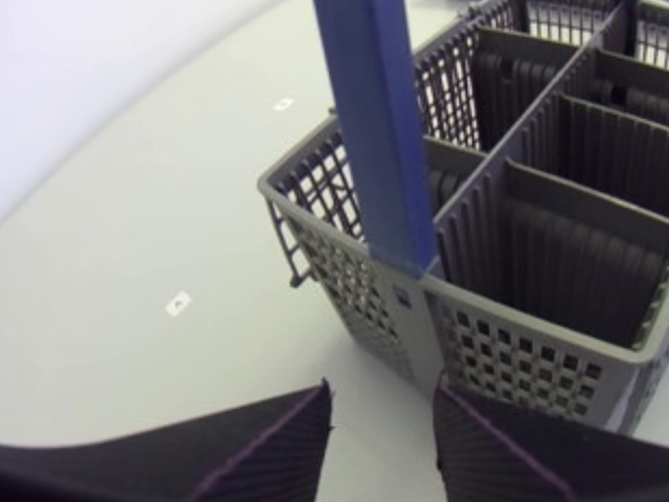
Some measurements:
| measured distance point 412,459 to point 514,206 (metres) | 0.13 |
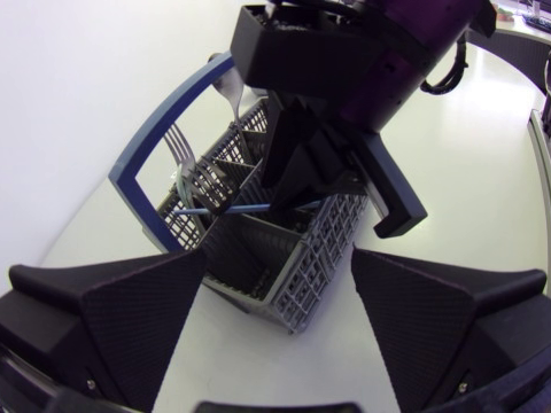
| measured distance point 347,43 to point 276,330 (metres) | 0.26 |
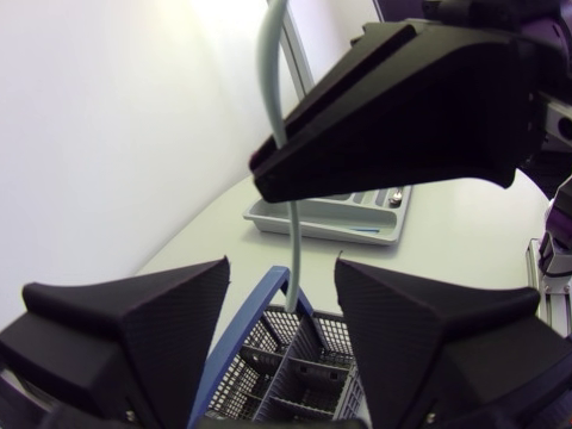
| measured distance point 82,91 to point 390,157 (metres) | 0.74 |
